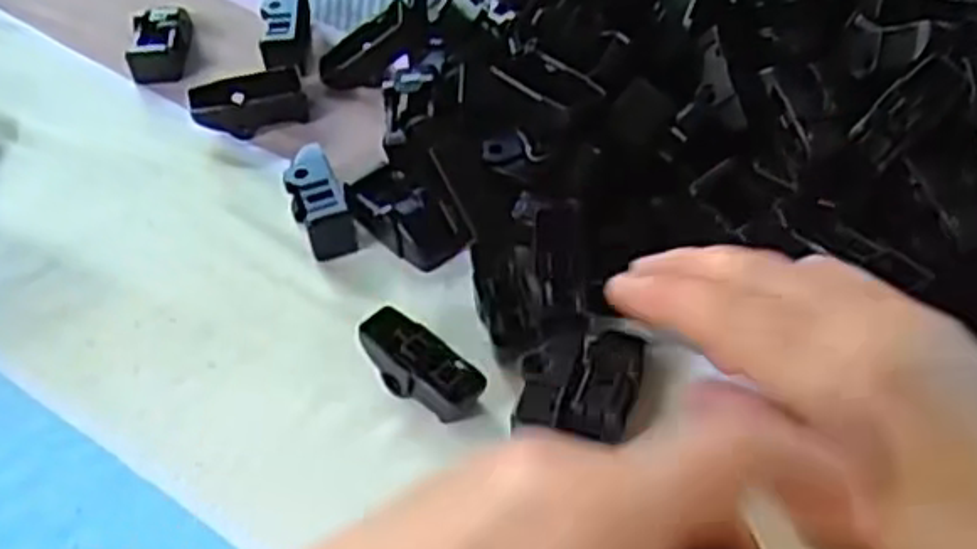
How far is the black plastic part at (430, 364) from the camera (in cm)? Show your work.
Endpoints: (360, 324), (476, 413)
Real span ≈ 4.9 cm
Apparent span = √((476 - 360)² + (413 - 324)²) = 146 px
Focal length ≈ 1010 px
Distance = focal length · real span / apparent span = 1010 · 4.9 / 146 = 33.9 cm
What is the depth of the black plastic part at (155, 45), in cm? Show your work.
Endpoints: (159, 6), (159, 83)
Real span ≈ 3.6 cm
Apparent span = 83 - 6 = 77 px
Distance = focal length · real span / apparent span = 1010 · 3.6 / 77 = 47.2 cm
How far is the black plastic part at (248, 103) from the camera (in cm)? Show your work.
Endpoints: (193, 119), (304, 92)
Real span ≈ 5.0 cm
Apparent span = √((304 - 193)² + (119 - 92)²) = 114 px
Distance = focal length · real span / apparent span = 1010 · 5.0 / 114 = 44.3 cm
